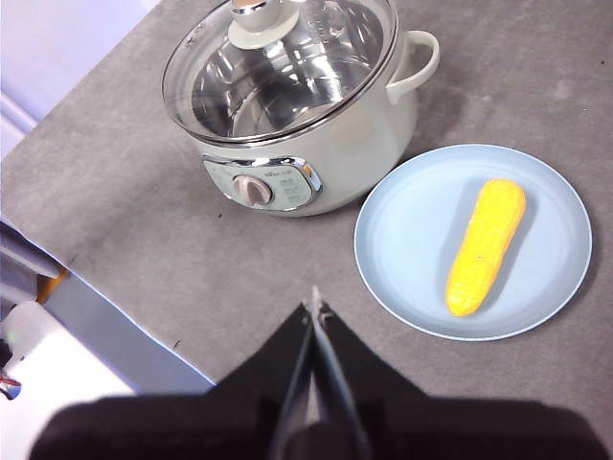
The range from the camera to point (140, 279) is 0.507 metres.
The distance from the plate at (403, 239) to point (476, 329) is 0.107 metres.
The plate at (403, 239) is at a depth of 0.422 metres.
The depth of point (50, 91) is 1.333 metres.
In camera coordinates, point (170, 116) has a depth of 0.425 metres.
The distance between the lens and point (568, 196) is 0.376 metres.
